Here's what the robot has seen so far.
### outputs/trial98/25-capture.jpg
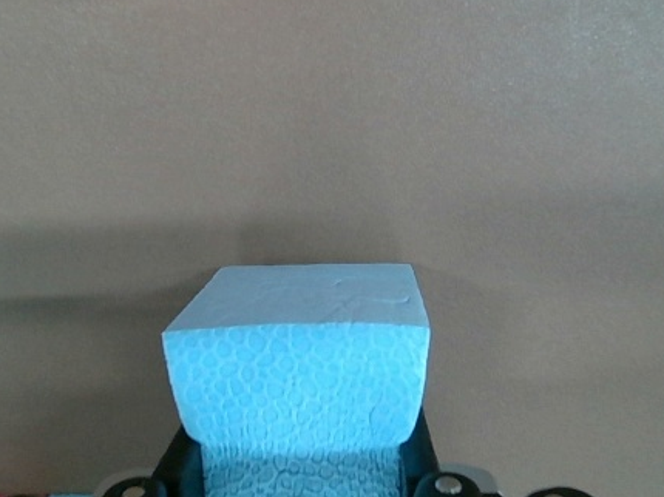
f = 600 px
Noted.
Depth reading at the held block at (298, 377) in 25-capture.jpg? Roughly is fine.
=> approximately 13 centimeters
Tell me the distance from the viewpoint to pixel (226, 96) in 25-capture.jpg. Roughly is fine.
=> approximately 19 centimeters
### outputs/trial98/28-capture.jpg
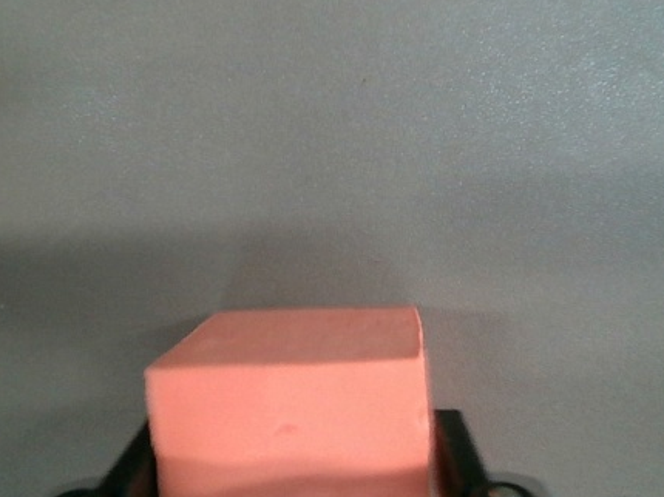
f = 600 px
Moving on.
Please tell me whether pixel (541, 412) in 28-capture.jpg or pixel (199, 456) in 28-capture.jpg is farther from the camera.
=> pixel (541, 412) in 28-capture.jpg
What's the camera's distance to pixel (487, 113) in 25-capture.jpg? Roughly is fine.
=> approximately 18 centimeters
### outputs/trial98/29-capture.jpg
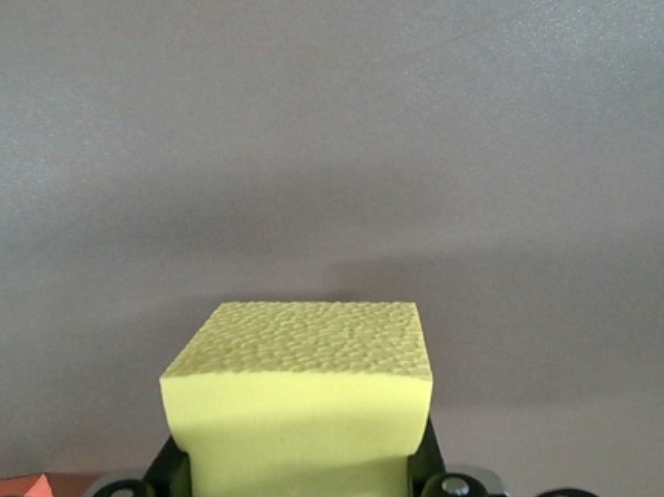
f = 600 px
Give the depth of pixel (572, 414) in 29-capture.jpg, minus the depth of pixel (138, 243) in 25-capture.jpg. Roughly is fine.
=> 4 centimeters
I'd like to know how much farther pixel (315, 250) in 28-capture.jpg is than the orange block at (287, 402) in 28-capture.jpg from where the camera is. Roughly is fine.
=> approximately 6 centimeters
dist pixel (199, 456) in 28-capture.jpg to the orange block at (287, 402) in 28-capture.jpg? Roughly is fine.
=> approximately 2 centimeters
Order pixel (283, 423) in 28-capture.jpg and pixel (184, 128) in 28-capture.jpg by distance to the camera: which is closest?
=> pixel (283, 423) in 28-capture.jpg
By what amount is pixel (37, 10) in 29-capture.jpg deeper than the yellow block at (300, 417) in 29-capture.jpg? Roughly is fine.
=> approximately 9 centimeters
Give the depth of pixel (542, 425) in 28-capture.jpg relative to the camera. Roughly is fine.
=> approximately 19 centimeters
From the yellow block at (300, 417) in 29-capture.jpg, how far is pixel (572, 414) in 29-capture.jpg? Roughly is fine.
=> approximately 16 centimeters
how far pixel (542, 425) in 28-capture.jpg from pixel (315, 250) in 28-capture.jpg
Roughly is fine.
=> approximately 9 centimeters
